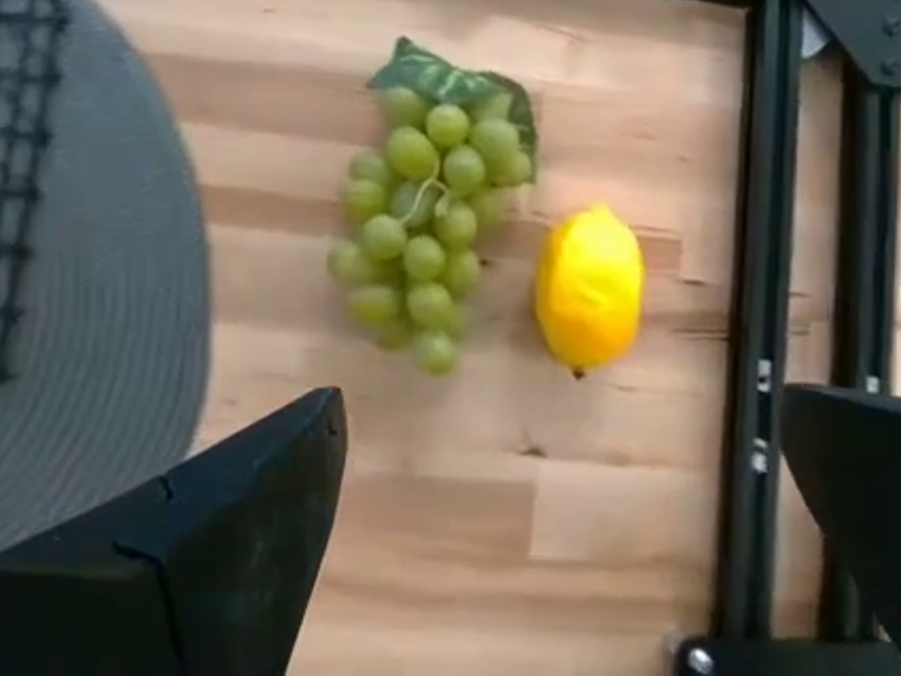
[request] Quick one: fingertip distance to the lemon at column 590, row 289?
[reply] roughly 7 inches
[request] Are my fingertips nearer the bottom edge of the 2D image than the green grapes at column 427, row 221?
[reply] Yes.
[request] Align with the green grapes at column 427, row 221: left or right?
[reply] I'd say left.
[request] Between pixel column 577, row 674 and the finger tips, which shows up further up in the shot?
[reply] The finger tips are further up in the shot.
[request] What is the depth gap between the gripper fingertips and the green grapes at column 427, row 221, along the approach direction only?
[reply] Roughly 7 inches ahead of the tips.
